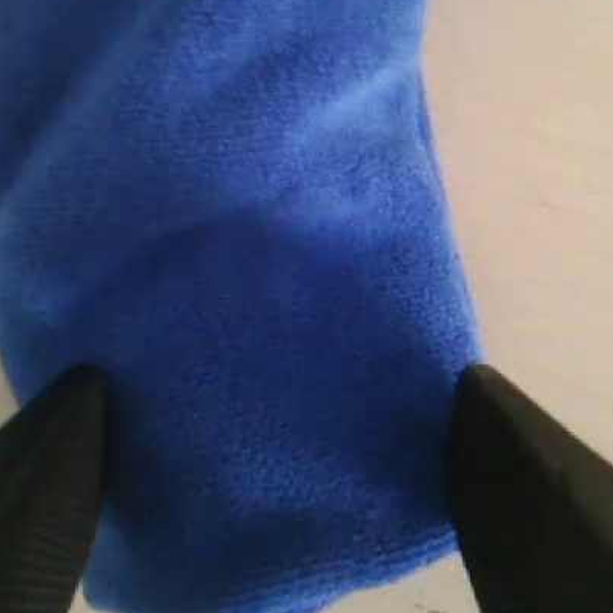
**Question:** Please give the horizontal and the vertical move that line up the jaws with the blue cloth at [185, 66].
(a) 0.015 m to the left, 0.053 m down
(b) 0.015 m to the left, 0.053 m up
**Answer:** b

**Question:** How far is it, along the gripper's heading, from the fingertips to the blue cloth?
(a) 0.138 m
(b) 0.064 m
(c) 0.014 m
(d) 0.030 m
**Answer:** c

